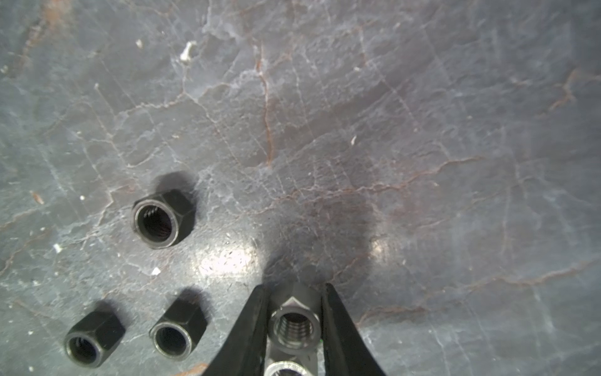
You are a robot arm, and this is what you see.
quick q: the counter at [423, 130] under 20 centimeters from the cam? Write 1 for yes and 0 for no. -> 1
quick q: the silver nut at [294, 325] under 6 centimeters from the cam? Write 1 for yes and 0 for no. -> 0
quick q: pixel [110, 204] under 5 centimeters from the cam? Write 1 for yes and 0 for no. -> 0
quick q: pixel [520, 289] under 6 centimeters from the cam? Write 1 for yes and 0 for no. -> 0
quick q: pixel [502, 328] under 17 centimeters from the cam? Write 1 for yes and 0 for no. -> 1
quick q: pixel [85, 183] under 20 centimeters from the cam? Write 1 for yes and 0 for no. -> 1
